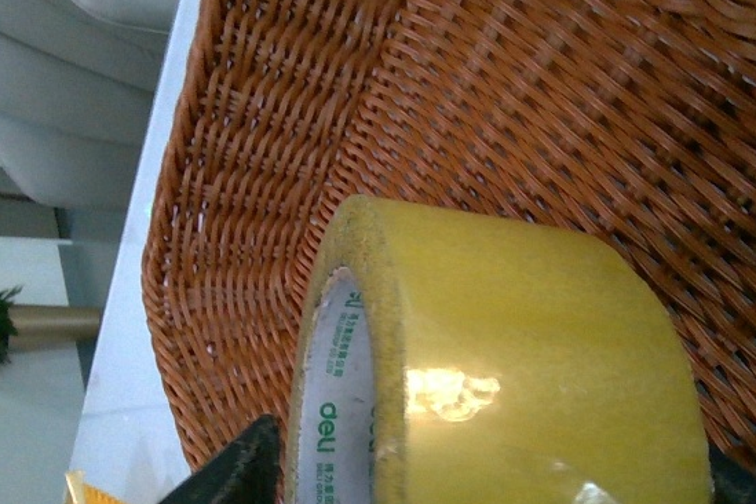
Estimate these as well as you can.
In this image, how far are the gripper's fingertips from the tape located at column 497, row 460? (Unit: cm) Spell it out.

three centimetres

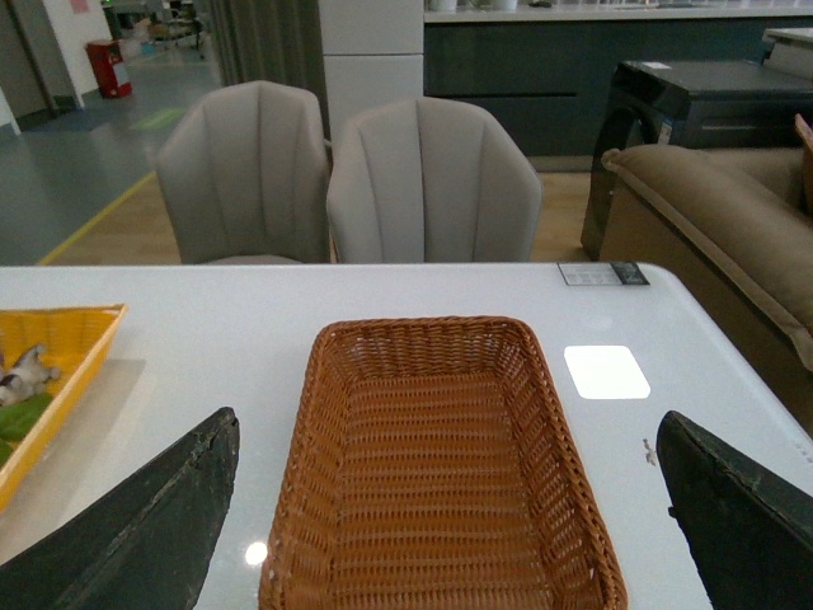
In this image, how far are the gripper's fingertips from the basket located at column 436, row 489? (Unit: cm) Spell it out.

thirty-nine centimetres

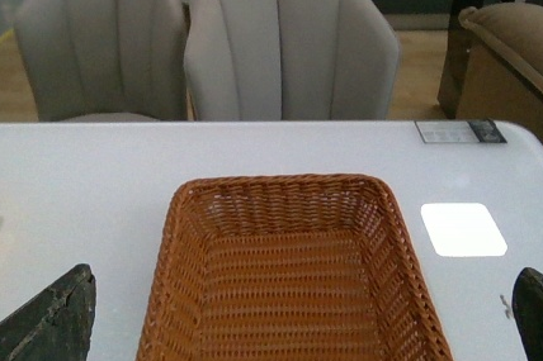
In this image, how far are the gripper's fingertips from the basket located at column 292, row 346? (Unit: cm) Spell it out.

thirty-nine centimetres

